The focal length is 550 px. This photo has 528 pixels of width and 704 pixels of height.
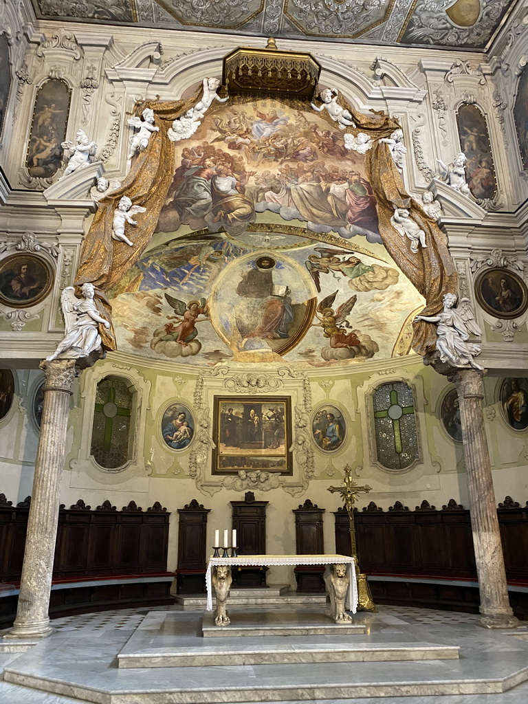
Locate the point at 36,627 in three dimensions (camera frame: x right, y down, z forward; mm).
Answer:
(-3476, 4213, 8484)

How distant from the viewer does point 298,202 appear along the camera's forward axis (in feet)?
41.7

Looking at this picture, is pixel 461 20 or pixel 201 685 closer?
pixel 201 685

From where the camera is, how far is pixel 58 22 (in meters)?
12.2

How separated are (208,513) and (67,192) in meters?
9.38

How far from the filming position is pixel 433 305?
35.1 ft

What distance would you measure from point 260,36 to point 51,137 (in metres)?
5.31

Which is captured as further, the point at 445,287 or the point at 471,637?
the point at 445,287

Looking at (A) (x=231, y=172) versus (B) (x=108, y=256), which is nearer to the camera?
(B) (x=108, y=256)

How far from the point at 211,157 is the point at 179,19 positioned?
319 cm

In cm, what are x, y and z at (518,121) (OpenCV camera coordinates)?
(562, -509, 1224)

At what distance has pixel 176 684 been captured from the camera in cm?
611

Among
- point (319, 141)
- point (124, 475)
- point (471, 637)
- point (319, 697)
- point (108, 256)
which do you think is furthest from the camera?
point (124, 475)

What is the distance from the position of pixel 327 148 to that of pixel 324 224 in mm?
1647

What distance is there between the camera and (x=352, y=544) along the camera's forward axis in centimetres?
1170

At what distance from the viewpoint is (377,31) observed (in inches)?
500

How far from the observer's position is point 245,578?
15.0 meters

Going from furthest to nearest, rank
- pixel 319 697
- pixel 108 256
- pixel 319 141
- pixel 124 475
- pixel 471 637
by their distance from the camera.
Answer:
pixel 124 475 > pixel 319 141 > pixel 108 256 > pixel 471 637 > pixel 319 697

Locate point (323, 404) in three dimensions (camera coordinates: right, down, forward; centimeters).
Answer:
(182, 161, 1702)

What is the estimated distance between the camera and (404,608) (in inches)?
516

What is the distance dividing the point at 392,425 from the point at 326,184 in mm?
7317

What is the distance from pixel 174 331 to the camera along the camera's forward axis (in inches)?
649

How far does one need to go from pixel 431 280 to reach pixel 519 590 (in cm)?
650
